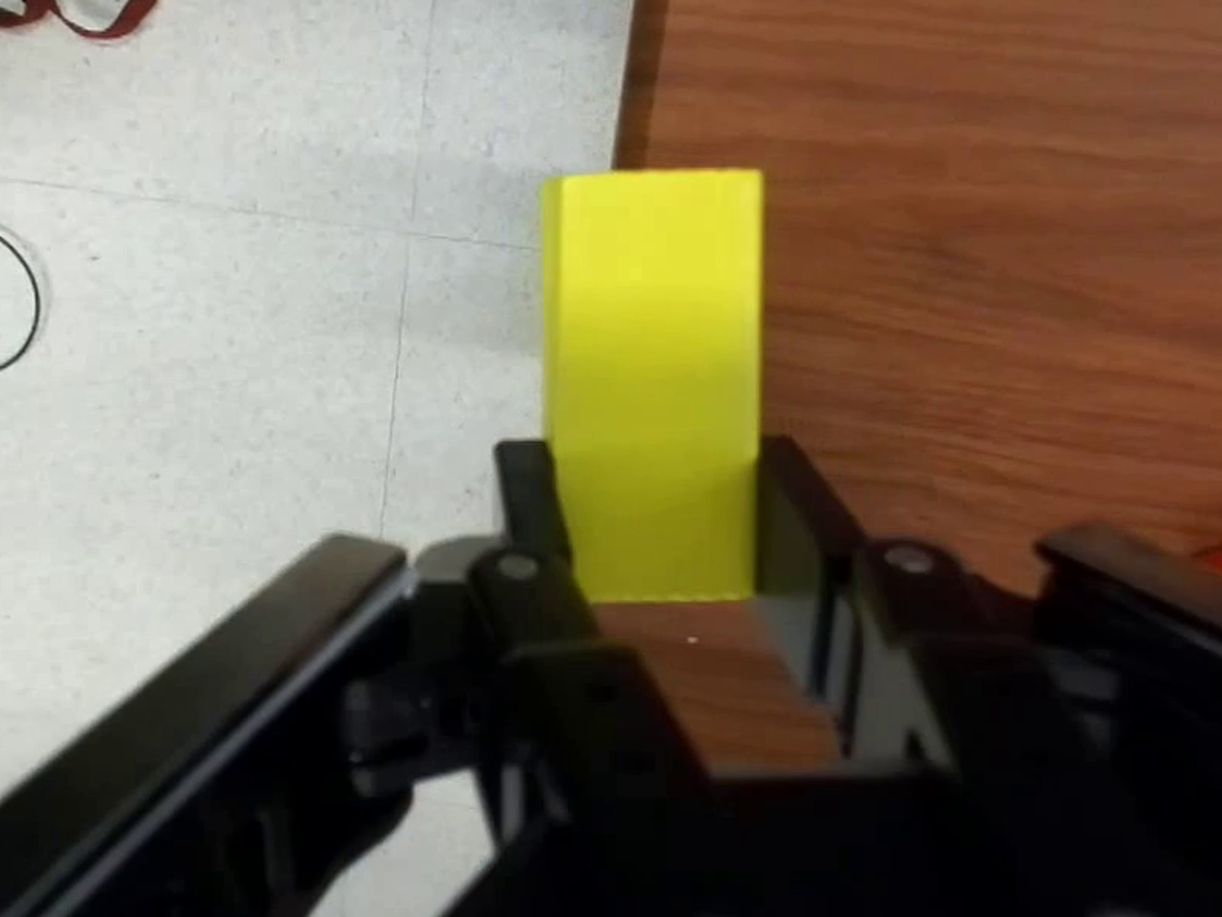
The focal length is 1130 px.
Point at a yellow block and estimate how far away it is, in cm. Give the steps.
Pixel: (650, 231)
Edge pixels: (652, 173), (652, 599)
Apparent size = 599 - 173 = 426 px
Actual size ~ 6.1 cm
Distance = focal length * actual size / apparent size = 1130 * 6.1 / 426 = 16.2 cm
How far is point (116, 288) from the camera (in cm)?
113.2
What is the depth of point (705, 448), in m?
0.159
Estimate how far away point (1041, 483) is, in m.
0.288
